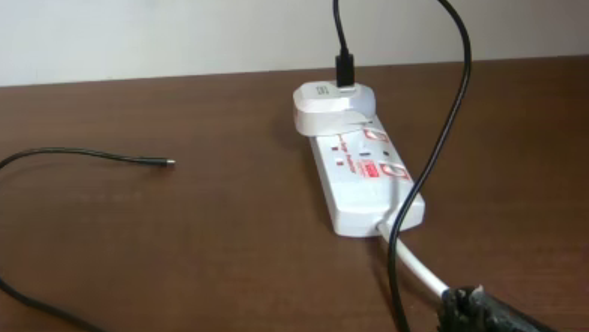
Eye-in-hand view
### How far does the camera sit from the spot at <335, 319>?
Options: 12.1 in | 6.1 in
12.1 in

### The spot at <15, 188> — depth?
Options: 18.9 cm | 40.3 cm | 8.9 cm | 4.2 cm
40.3 cm

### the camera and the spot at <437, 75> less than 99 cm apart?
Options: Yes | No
Yes

